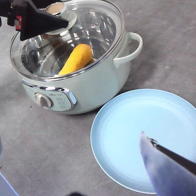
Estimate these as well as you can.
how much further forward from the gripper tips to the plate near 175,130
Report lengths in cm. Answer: 20.7 centimeters
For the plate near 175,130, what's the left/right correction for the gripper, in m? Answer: right by 0.188 meters
